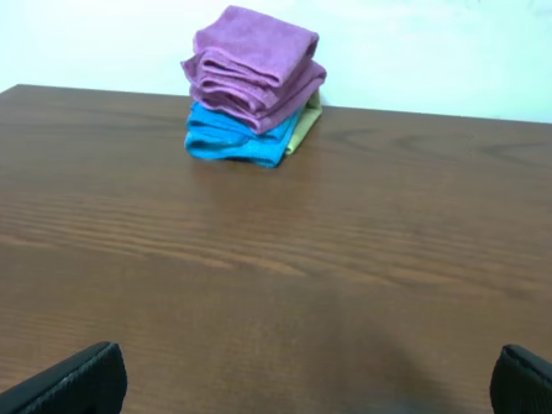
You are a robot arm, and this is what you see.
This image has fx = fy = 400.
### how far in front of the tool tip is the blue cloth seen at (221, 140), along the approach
Projected onto the approach axis, the distance from the fingertips to the blue cloth seen at (221, 140) comes to 37.6 centimeters.

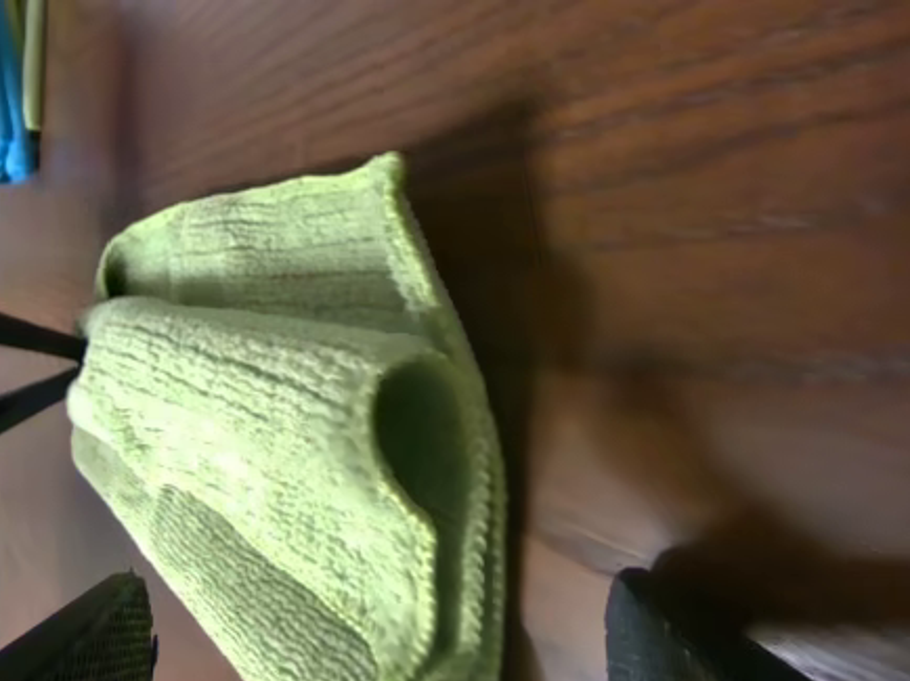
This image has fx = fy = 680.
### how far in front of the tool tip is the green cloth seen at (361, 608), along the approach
Projected onto the approach axis, the distance from the fingertips to the green cloth seen at (361, 608) comes to 2.7 centimeters.

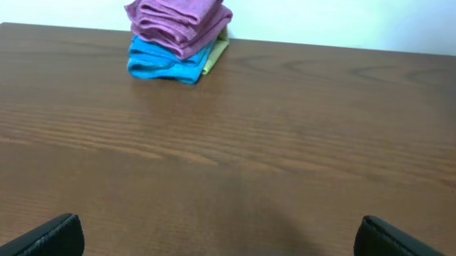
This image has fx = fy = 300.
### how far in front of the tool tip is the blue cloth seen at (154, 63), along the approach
Projected onto the approach axis, the distance from the fingertips to the blue cloth seen at (154, 63) comes to 37.6 centimeters.

